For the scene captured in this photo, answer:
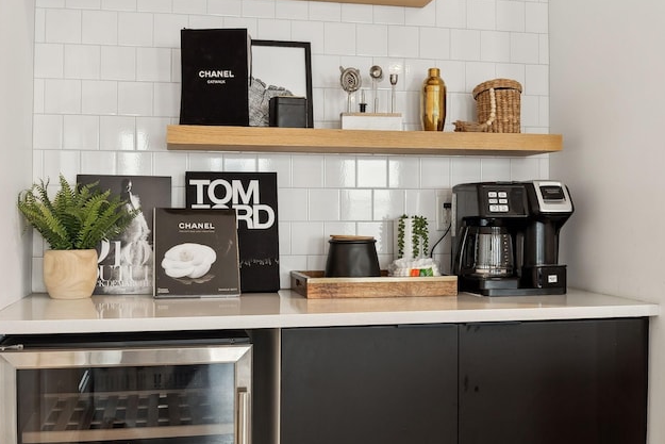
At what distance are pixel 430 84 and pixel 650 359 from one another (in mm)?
1144

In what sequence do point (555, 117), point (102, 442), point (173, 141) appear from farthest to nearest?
point (555, 117) > point (173, 141) > point (102, 442)

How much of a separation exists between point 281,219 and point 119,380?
3.03 ft

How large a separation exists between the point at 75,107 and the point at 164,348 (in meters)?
1.04

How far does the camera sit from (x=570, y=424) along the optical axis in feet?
7.10

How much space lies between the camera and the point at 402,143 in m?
2.49

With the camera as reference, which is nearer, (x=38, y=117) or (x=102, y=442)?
(x=102, y=442)

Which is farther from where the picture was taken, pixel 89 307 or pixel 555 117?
pixel 555 117

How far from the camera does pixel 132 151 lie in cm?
258

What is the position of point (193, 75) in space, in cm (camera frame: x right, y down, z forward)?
(-46, -48, 247)

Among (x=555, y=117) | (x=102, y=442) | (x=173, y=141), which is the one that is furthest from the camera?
(x=555, y=117)

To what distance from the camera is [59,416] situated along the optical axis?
6.30ft

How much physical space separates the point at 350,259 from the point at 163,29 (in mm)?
1037

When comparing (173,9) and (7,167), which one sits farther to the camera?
(173,9)

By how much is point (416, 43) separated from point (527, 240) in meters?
0.85

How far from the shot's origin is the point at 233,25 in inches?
104

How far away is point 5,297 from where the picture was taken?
2.09 metres

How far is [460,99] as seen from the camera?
9.20 feet

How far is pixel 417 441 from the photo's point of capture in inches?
81.2

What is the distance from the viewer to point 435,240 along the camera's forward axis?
2775 millimetres

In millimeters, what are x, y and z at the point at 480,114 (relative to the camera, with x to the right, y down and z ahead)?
(525, -382, 2661)

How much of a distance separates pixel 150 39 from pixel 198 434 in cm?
137

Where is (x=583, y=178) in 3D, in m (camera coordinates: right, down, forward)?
(0.87, -0.15, 2.59)
